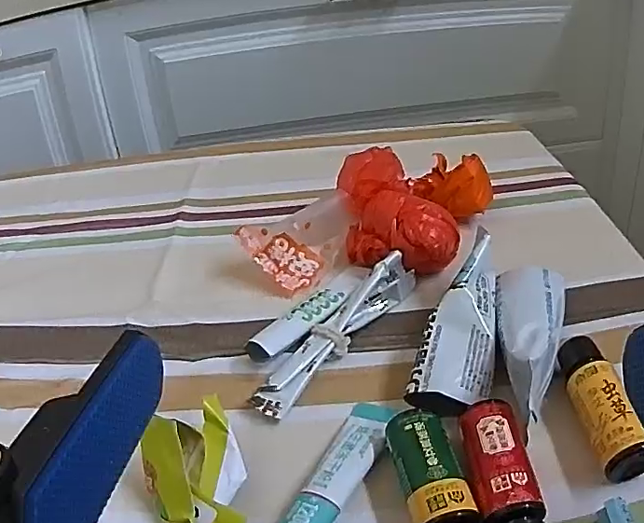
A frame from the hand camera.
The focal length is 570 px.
Of point [198, 349] and point [68, 127], the one with the larger depth is point [68, 127].
Subtracting the depth of point [366, 350] from that of point [244, 24] gives 42.6 cm.
The range from the camera to point [90, 149] is 78.3 cm.
The camera's distance to point [163, 472] comes out to 20.7 cm.
